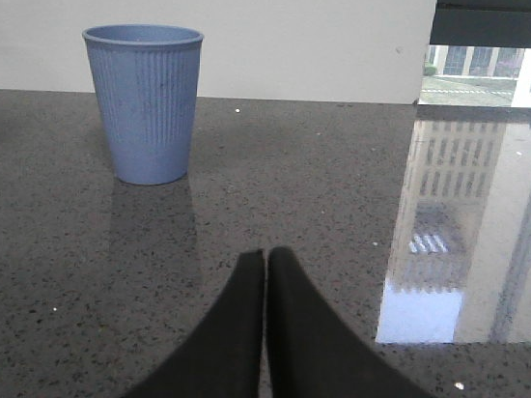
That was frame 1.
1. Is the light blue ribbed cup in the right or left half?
left
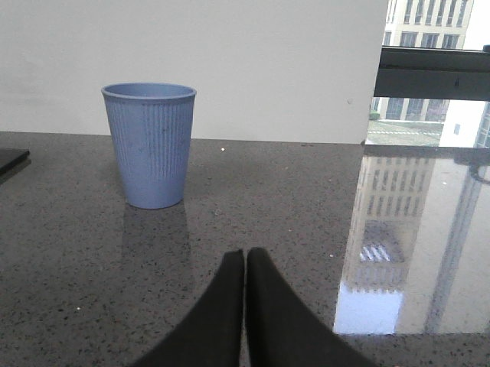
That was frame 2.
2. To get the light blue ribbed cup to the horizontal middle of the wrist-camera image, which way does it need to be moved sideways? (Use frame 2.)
right
